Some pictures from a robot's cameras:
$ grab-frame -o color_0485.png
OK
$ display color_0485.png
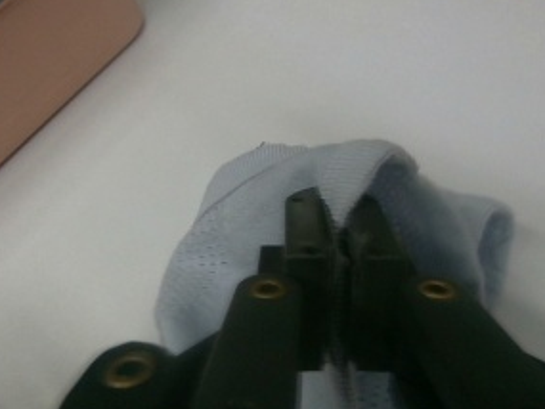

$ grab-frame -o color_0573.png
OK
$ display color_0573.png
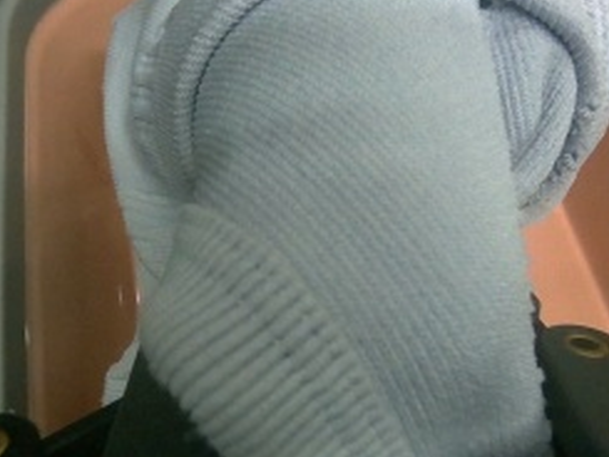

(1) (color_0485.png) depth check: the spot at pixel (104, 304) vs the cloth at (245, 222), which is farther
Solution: the spot at pixel (104, 304)
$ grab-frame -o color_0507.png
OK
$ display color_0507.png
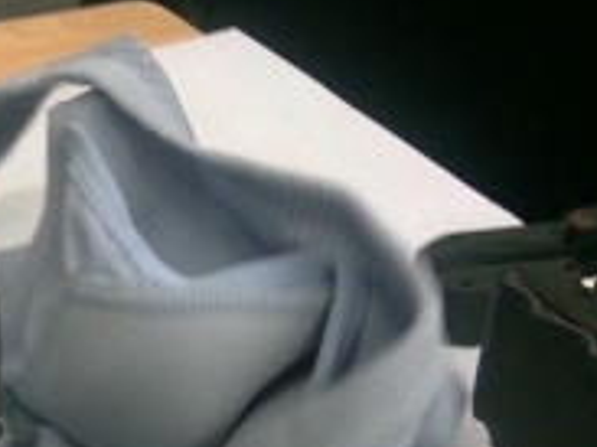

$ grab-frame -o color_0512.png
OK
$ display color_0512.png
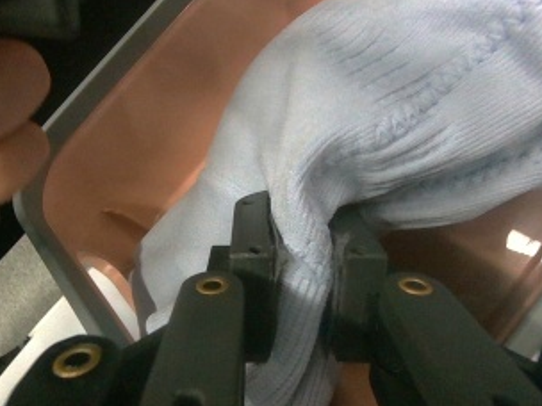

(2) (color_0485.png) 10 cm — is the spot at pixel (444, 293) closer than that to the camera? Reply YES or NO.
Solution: YES
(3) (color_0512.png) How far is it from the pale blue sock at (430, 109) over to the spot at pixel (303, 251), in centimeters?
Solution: roughly 3.8 cm
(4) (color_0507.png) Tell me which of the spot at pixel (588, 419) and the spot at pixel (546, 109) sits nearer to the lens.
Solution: the spot at pixel (588, 419)
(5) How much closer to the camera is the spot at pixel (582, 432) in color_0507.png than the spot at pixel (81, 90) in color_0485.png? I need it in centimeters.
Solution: 20.4 cm
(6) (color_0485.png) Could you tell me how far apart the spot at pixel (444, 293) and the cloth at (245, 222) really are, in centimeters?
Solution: roughly 6.2 cm
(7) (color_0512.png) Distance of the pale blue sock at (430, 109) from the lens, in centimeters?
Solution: roughly 7.8 cm
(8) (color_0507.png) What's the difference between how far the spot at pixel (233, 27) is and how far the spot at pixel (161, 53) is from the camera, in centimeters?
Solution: roughly 92.2 cm
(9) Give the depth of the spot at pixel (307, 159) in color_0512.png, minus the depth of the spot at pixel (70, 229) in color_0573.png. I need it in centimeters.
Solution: -7.8 cm
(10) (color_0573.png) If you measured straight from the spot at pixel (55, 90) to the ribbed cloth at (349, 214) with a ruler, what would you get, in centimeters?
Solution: roughly 13.6 cm
